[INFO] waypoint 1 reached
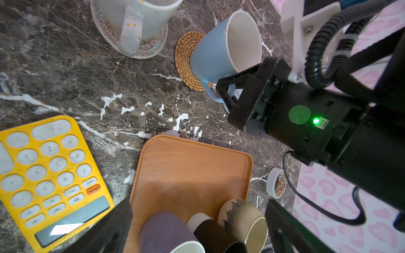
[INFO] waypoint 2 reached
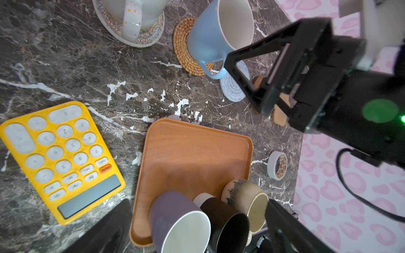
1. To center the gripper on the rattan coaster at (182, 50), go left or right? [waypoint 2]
left
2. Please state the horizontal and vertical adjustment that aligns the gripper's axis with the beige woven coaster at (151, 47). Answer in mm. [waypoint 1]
left: 72 and up: 92
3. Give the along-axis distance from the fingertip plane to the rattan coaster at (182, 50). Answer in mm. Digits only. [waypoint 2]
254
